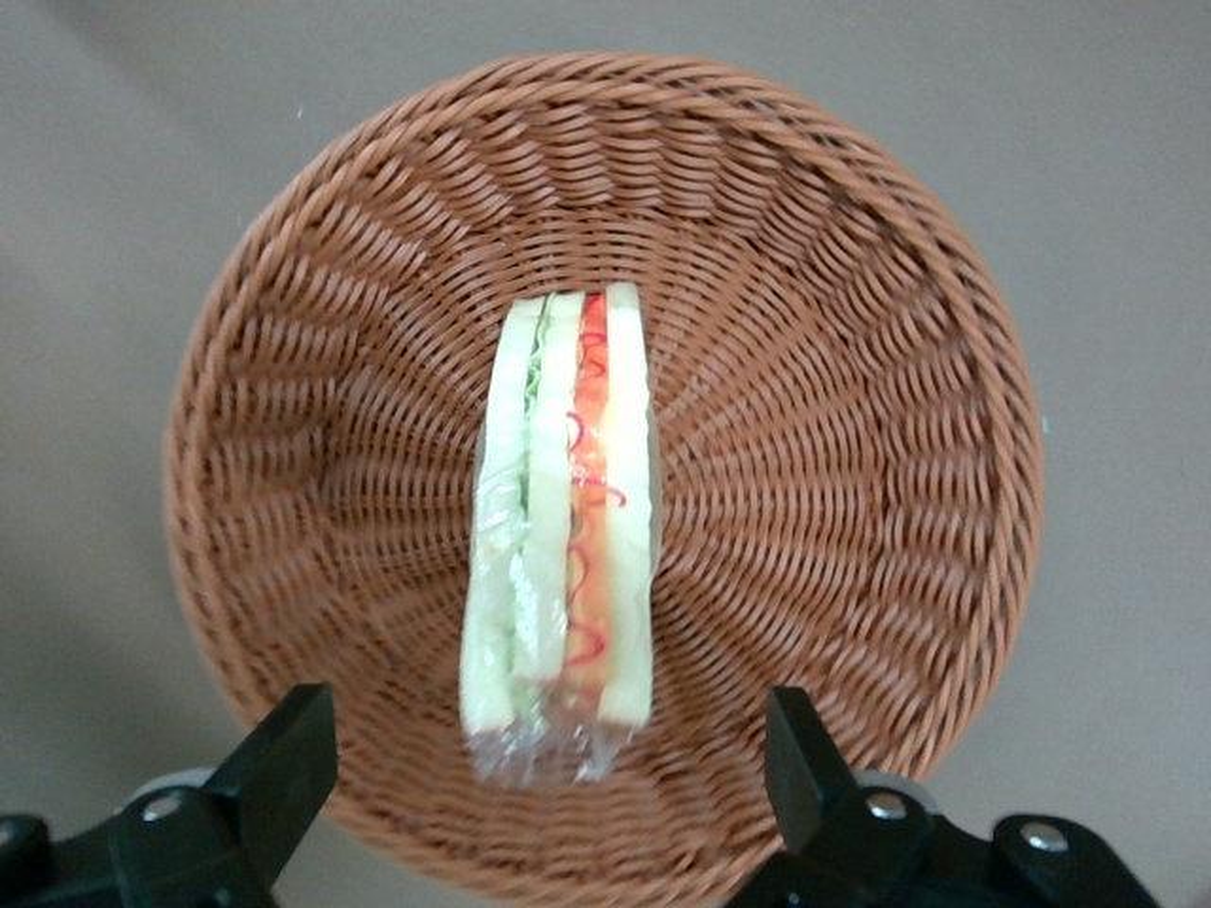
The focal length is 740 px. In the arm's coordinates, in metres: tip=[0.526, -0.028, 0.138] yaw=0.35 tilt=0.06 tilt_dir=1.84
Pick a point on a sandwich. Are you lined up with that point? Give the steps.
Sandwich: pixel (566, 511)
Spot straight below the gripper: (560, 668)
Error right in the image ≈ 0.001 m
Error up in the image ≈ 0.035 m
Image right, in the arm's axes = (cos(yaw), sin(yaw)) = (cos(0.35), sin(0.35)) = (0.939, 0.343)
Image up, in the arm's axes = (-sin(yaw), cos(yaw)) = (-0.343, 0.939)
Move = error right · image right + error up · image up = 0.001 · (0.939, 0.343) + 0.035 · (-0.343, 0.939) = (-0.011, 0.033) m
Goal = tip + move = (0.526, -0.028) + (-0.011, 0.033) = (0.515, 0.005) m
Distance to move = √((-0.011)² + 0.033²) = 0.035 m
Lined up (within 0.02 m)? 0.035 ≥ 0.02, so no
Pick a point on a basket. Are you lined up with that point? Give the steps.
Basket: pixel (852, 379)
Spot straight below the gripper: (560, 668)
Error right in the image ≈ 0.108 m
Error up in the image ≈ 0.070 m
Image right, in the arm's axes = (cos(yaw), sin(yaw)) = (cos(0.35), sin(0.35)) = (0.939, 0.343)
Image up, in the arm's axes = (-sin(yaw), cos(yaw)) = (-0.343, 0.939)
Move = error right · image right + error up · image up = 0.108 · (0.939, 0.343) + 0.070 · (-0.343, 0.939) = (0.077, 0.103) m
Goal = tip + move = (0.526, -0.028) + (0.077, 0.103) = (0.603, 0.075) m
Distance to move = √(0.077² + 0.103²) = 0.129 m
Lined up (within 0.02 m)? 0.129 ≥ 0.02, so no
